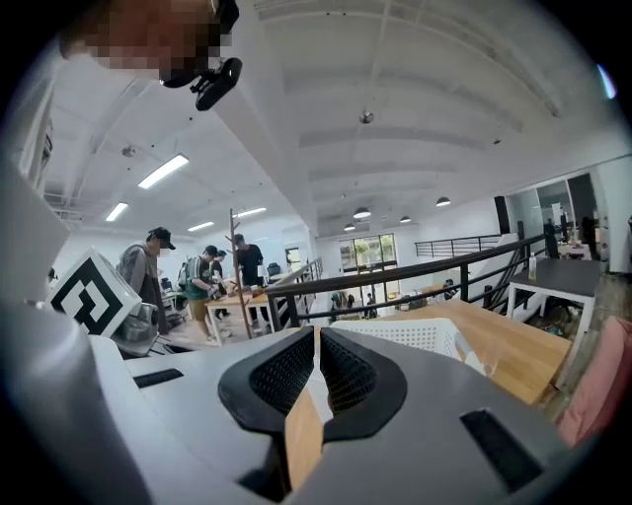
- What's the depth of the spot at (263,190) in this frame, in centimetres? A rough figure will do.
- 448 cm
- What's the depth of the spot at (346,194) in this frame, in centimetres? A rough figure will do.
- 528 cm
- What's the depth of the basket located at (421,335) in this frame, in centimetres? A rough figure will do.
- 34 cm
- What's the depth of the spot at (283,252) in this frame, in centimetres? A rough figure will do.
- 538 cm
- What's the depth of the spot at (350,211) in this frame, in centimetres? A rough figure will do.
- 657 cm
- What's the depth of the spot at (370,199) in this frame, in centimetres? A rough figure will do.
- 590 cm
